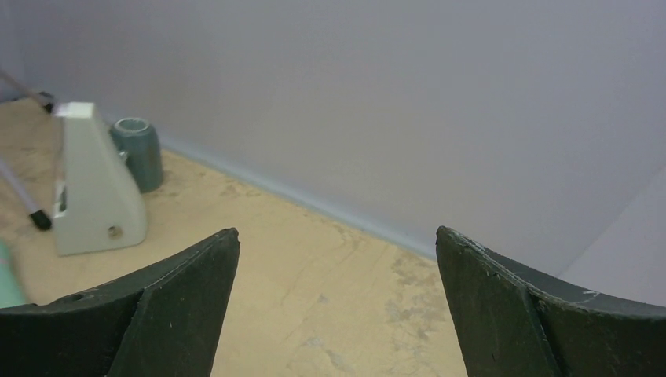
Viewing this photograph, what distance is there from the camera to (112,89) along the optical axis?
27.95 inches

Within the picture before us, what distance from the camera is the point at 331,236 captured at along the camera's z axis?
0.623m

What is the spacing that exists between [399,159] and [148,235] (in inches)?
16.68

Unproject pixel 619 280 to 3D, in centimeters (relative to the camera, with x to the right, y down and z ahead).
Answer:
(39.0, 12.1, 46.9)

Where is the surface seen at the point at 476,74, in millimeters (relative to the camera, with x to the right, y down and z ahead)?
(200, -174, 495)

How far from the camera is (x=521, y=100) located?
0.494 meters

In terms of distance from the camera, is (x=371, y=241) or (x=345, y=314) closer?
(x=345, y=314)

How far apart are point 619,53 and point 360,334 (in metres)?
0.502

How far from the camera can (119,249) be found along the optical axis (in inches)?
19.25

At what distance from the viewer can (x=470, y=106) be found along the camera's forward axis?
51.9 cm

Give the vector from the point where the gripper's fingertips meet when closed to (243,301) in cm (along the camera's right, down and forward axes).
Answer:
(-13.0, 12.5, 32.3)

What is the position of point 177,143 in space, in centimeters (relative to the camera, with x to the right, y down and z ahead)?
(-34.2, -10.6, 72.0)

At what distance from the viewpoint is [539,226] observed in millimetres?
580

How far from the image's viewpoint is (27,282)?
1.377ft

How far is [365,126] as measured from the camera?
586 mm

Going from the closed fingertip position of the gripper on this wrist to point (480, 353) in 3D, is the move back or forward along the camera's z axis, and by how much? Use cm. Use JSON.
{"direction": "back", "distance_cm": 4.3}

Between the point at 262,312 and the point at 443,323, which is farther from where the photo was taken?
the point at 443,323

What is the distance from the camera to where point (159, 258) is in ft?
1.622

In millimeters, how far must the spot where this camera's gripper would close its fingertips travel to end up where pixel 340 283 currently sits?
408

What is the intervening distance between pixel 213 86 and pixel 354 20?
0.294 m

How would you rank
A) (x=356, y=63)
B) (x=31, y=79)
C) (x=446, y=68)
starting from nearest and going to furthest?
1. (x=446, y=68)
2. (x=356, y=63)
3. (x=31, y=79)

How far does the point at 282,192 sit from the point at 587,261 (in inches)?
21.62

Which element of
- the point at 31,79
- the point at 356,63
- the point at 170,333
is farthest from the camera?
the point at 31,79

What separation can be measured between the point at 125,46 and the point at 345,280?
1.985 ft

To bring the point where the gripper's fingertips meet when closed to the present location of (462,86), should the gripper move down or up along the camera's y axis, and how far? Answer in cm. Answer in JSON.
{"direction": "up", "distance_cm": 18.6}

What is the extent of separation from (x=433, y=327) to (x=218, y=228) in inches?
14.81

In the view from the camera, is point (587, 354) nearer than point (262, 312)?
Yes
